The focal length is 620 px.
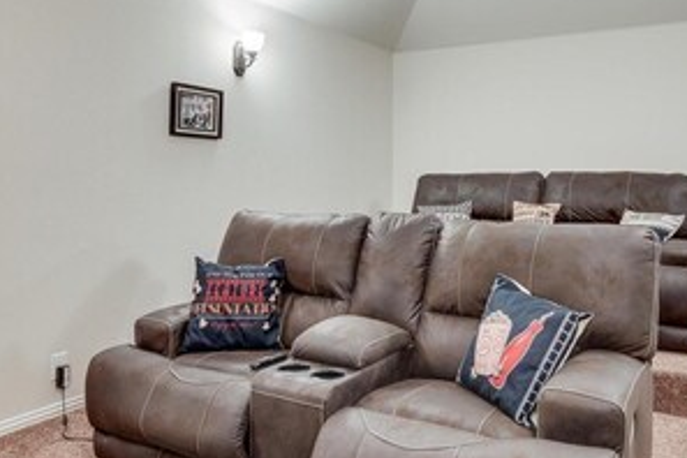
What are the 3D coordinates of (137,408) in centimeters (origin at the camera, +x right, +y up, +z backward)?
(-73, -63, -234)

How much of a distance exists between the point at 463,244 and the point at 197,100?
215 centimetres

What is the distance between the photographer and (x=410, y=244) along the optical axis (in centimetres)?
251

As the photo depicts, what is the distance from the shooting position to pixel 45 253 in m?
3.11

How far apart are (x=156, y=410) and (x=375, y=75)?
404 cm

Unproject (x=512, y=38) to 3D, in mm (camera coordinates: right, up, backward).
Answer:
(1483, 1675, -5226)

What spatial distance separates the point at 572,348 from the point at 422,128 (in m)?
4.08

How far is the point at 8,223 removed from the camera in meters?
2.95

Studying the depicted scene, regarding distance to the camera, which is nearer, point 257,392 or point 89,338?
point 257,392

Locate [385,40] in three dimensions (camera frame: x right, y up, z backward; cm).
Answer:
(39, 173, -554)

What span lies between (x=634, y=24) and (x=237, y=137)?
126 inches

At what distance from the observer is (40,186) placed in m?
3.06

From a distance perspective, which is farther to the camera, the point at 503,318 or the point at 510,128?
the point at 510,128

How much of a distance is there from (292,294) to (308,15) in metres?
2.64

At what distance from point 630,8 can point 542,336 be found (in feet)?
12.1

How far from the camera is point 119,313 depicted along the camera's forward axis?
11.5ft

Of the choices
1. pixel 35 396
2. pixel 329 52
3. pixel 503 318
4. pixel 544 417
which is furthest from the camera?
pixel 329 52

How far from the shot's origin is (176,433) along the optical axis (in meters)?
2.22

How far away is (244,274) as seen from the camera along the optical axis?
2722 mm

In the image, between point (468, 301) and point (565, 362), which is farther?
point (468, 301)

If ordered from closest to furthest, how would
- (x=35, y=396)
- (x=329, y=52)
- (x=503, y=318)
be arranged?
(x=503, y=318) → (x=35, y=396) → (x=329, y=52)

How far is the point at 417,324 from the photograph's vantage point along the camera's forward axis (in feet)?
7.94

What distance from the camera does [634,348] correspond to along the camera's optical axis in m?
1.99
